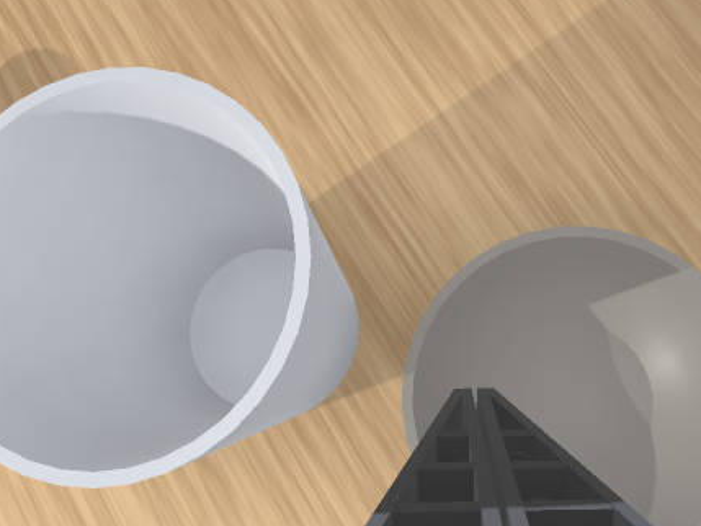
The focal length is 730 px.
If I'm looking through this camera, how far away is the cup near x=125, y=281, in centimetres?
21.6 centimetres from the camera.

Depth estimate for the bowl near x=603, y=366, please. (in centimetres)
21.5 centimetres from the camera.

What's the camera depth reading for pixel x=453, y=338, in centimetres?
Approximately 21.4 centimetres.

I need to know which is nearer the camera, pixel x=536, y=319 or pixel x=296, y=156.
Pixel x=536, y=319 is closest.

